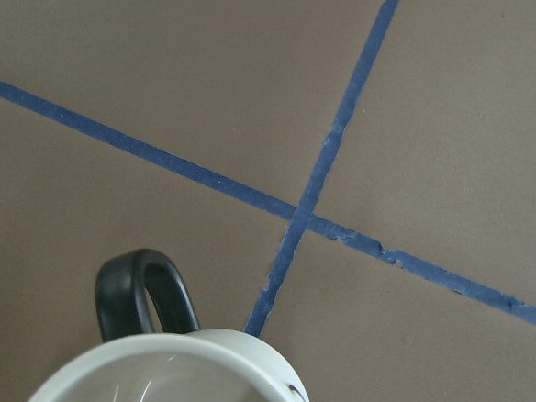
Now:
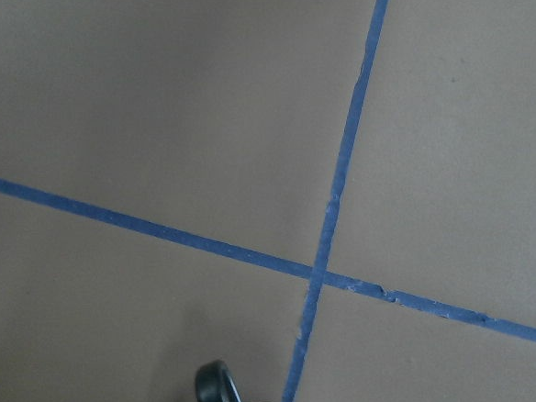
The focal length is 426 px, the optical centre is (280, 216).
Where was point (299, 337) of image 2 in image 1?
[265, 288]
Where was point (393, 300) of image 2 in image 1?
[393, 262]
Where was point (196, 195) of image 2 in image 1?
[168, 104]
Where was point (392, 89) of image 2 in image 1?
[425, 14]
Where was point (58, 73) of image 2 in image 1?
out of view
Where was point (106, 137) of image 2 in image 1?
[76, 26]
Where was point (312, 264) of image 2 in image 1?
[296, 204]
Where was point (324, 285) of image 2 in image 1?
[307, 231]
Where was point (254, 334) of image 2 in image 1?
[210, 277]
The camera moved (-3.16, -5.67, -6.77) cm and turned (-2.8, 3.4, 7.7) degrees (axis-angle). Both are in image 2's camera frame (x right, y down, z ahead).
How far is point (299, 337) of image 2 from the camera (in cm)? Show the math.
In image 1: (265, 288)
Lens distortion: small
Corrected for the turn = (265, 288) rotated by (2.8, -3.4, -7.7) degrees = (248, 270)
Parallax in y = 270 − 337 = -67 px
Pixels from centre = 270 − 216 = 54 px
Depth = (focal length × move down − pixels from centre × move ahead) / parallax = (426 × (-5.67) − 54 × (-6.77)) / (-67) = (-2415.42 − (-365.58)) / (-67) = -2049.84 / (-67) = 30.6 cm
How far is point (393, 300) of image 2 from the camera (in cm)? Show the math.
In image 1: (393, 262)
Lens distortion: small
Corrected for the turn = (393, 262) rotated by (2.8, -3.4, -7.7) degrees = (370, 227)
Parallax in y = 227 − 300 = -73 px
Pixels from centre = 227 − 216 = 11 px
Depth = (focal length × move down − pixels from centre × move ahead) / parallax = (426 × (-5.67) − 11 × (-6.77)) / (-73) = (-2415.42 − (-74.47)) / (-73) = -2340.95 / (-73) = 32.1 cm
